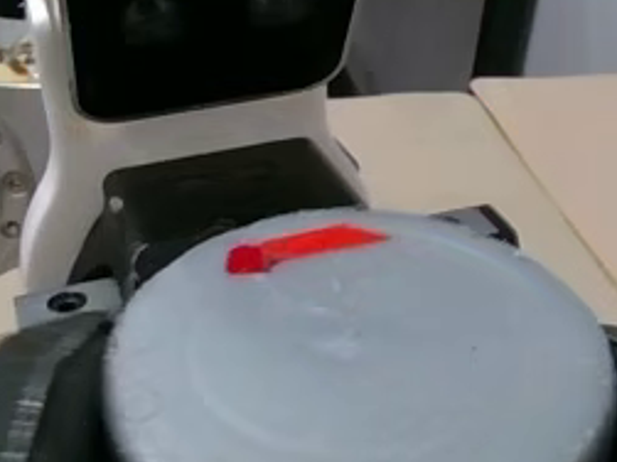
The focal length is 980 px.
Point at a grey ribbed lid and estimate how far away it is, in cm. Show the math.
Position in the image: (362, 433)
Opposite edges: (109, 416), (610, 416)
Size in the image = 610 - 109 = 501 px
Physical size ~ 4.2 cm
Depth = focal length * physical size / size in the image = 980 * 4.2 / 501 = 8.2 cm
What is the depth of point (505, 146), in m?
0.59
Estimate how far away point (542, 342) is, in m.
0.09
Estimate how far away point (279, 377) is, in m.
0.09
